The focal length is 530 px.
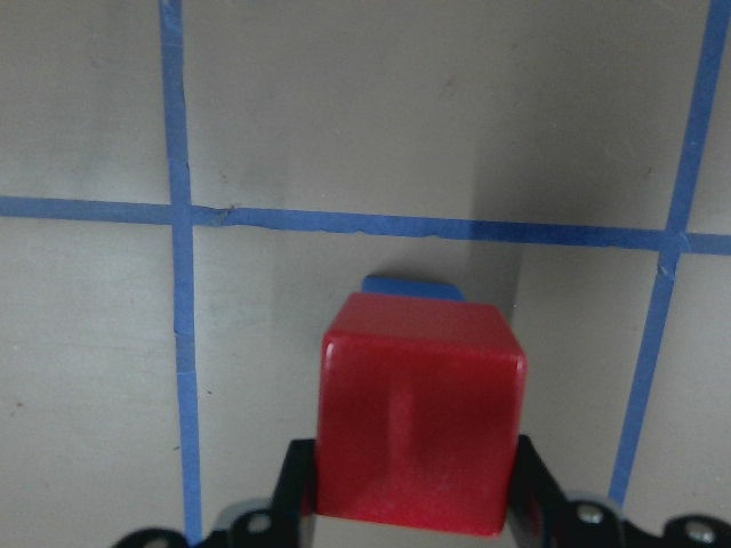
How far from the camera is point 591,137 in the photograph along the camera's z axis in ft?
0.803

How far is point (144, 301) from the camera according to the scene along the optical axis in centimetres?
27.1

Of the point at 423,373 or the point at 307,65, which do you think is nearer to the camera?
the point at 423,373

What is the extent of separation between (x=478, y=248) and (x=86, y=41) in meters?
0.204

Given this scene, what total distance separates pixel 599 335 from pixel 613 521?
17.8 centimetres

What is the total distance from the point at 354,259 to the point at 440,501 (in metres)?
0.149

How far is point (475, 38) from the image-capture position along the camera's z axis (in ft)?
0.769

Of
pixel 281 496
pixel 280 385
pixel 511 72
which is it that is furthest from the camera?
pixel 280 385

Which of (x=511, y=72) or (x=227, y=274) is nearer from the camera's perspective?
(x=511, y=72)

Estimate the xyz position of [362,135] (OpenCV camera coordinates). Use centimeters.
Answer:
(-0.2, -6.4, 24.7)

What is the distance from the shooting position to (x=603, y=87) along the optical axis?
23.8cm

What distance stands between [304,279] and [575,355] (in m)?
0.144

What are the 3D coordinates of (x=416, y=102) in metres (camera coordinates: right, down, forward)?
(0.022, -0.078, 0.242)

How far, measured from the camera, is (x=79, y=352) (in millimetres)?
280

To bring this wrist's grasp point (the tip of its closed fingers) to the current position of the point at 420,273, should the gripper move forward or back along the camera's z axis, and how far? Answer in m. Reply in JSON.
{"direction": "forward", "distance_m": 0.104}

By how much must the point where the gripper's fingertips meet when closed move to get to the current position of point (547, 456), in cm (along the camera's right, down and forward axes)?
(8.7, 4.2, 13.1)

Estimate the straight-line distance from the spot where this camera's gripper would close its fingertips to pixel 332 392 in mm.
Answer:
48

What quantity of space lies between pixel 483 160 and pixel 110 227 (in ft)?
0.603

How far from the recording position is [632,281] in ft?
0.862

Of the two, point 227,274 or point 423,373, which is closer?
point 423,373

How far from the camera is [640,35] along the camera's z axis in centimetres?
23.2

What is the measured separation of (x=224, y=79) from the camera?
24.1cm

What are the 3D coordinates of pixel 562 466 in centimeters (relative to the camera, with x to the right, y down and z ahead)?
(10.7, 10.6, 29.3)

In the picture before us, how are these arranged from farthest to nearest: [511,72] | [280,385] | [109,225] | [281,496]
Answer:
[280,385] > [109,225] > [511,72] > [281,496]

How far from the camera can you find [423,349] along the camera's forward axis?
0.126 m

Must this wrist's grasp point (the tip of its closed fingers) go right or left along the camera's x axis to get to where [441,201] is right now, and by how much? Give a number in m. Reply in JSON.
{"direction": "right", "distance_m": 0.023}

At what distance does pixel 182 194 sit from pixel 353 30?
0.362ft
